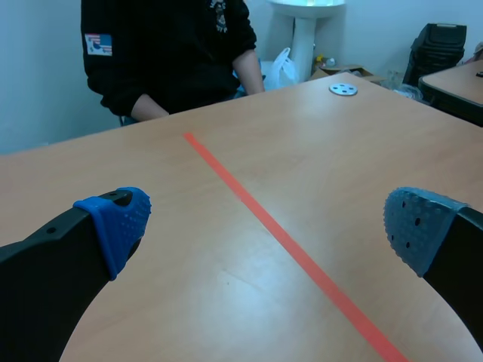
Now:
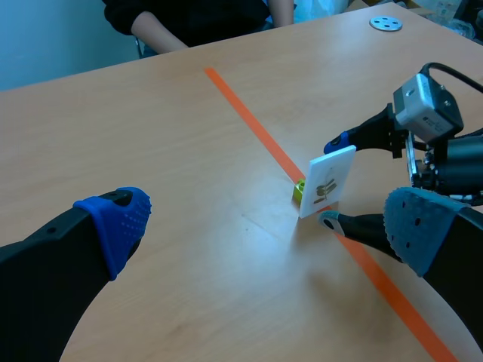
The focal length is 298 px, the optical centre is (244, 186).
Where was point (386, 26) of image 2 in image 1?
[344, 91]
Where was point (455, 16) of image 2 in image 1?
[403, 82]
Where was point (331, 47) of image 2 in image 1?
[298, 111]
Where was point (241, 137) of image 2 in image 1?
[220, 194]
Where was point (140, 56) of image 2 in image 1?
[122, 124]
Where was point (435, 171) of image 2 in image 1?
hidden
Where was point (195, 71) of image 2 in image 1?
[174, 135]
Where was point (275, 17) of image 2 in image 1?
[246, 86]
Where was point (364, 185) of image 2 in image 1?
[338, 233]
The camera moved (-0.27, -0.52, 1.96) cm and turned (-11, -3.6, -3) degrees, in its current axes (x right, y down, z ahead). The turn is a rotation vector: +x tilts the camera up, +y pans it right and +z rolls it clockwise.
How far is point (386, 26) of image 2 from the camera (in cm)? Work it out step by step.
Match in image 1: (344, 91)
Lens distortion: small
Corrected for the turn = (344, 91) rotated by (11, 3.6, 3) degrees = (382, 26)
Parallax in x = 382 - 386 = -4 px, too small to triangulate
Depth: about 71.1 cm
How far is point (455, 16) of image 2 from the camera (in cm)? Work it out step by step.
Match in image 1: (403, 82)
Lens distortion: small
Corrected for the turn = (403, 82) rotated by (11, 3.6, 3) degrees = (452, 17)
Parallax in x = 452 - 455 = -3 px, too small to triangulate
Depth: about 210.1 cm
